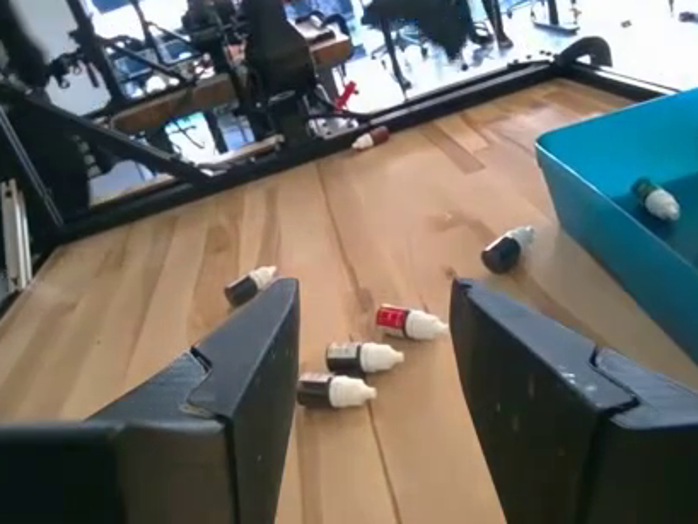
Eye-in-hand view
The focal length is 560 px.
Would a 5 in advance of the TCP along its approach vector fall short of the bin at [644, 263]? yes
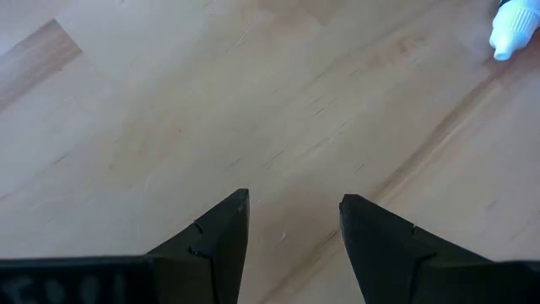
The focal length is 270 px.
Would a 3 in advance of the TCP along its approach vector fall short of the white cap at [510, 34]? no
